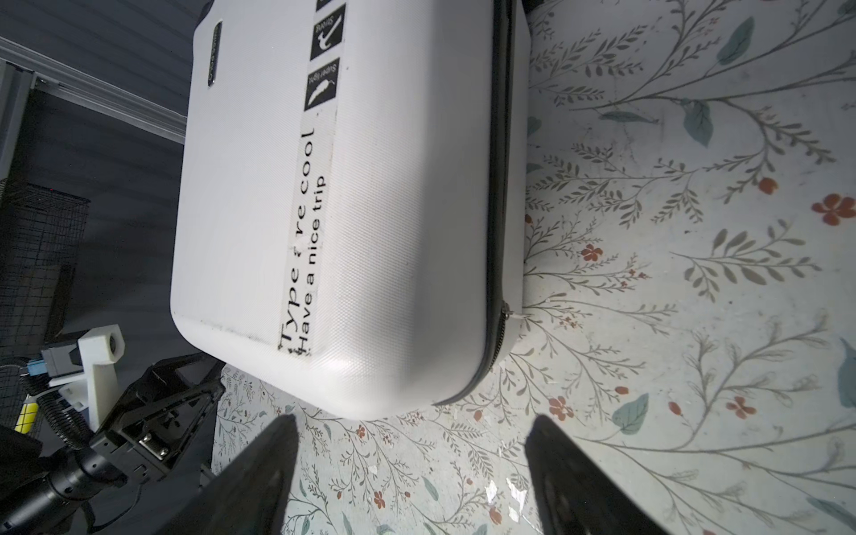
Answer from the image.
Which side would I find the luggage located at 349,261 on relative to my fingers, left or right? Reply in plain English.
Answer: Aligning the TCP with the luggage located at 349,261 requires a shift to the left.
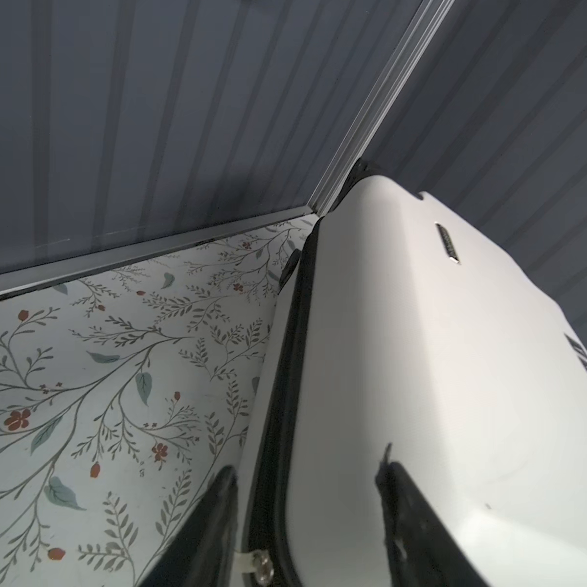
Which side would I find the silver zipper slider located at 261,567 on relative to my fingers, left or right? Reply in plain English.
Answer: Aligning the TCP with the silver zipper slider located at 261,567 requires a shift to the left.
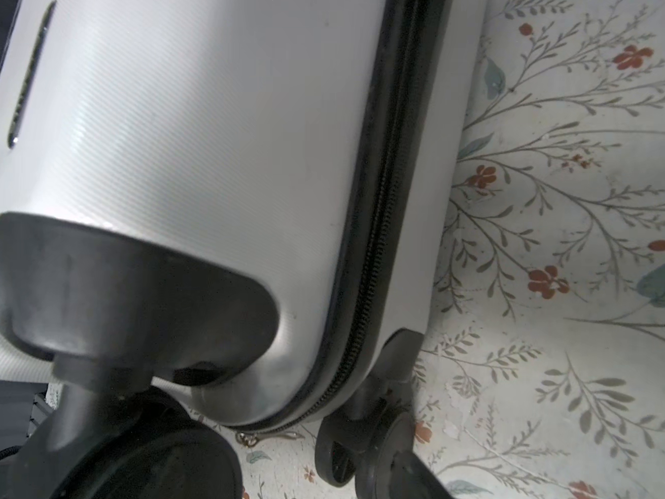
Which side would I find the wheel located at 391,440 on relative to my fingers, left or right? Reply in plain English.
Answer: Aligning the TCP with the wheel located at 391,440 requires a shift to the right.
